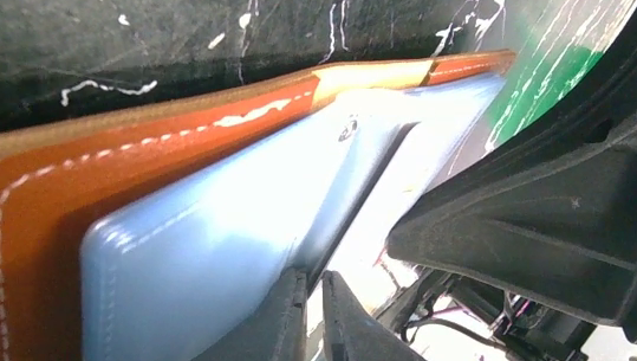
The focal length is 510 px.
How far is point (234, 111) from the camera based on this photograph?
0.254ft

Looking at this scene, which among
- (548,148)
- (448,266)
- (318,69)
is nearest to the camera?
(318,69)

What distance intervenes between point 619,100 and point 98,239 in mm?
139

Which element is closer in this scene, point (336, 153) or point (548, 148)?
point (336, 153)

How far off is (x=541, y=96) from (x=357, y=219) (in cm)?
21.3

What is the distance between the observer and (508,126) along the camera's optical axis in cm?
28.3

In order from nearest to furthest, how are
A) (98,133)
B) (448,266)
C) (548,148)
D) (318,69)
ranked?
(98,133)
(318,69)
(548,148)
(448,266)

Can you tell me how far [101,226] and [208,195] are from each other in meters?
0.02

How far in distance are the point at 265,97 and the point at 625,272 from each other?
133 mm

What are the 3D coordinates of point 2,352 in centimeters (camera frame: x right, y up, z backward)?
(-4.2, -2.3, -6.6)

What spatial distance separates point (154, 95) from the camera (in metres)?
0.07

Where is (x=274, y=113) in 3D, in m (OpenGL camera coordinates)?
(-0.007, 0.011, -0.086)

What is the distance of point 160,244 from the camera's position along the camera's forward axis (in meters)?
0.07

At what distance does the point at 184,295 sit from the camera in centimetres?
8.7

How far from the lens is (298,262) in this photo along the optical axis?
133 millimetres

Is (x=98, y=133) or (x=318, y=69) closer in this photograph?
(x=98, y=133)

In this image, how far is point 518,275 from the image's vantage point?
0.574ft

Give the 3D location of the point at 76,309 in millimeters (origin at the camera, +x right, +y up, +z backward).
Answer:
(-35, -18, -72)

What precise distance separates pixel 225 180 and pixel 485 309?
0.46m

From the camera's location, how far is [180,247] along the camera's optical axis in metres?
0.08

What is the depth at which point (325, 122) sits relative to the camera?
9.8cm

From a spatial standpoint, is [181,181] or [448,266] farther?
[448,266]

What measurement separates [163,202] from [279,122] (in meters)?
0.03
